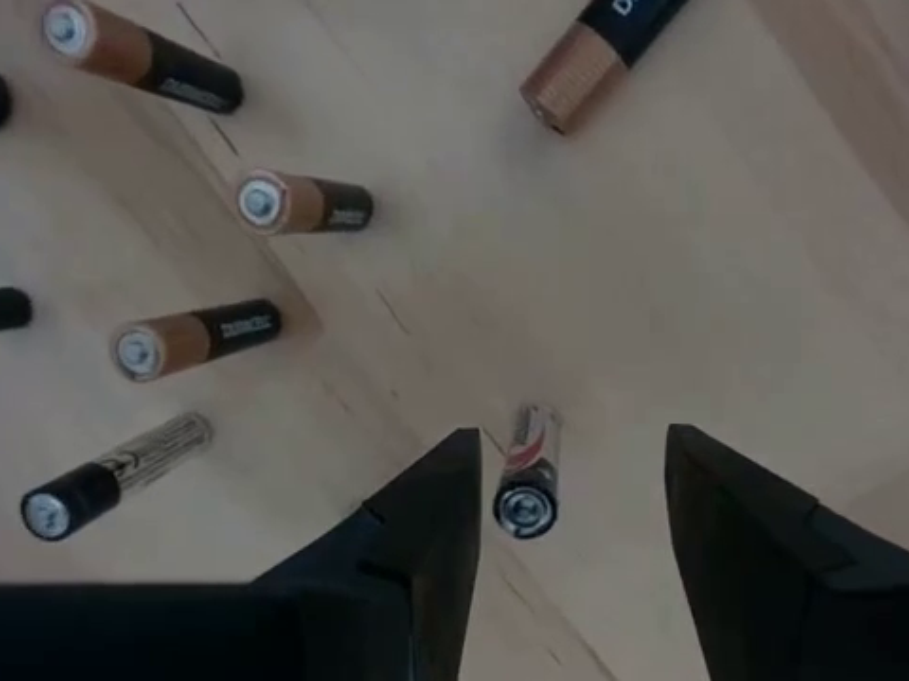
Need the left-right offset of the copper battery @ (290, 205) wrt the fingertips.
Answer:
left by 4.3 centimetres
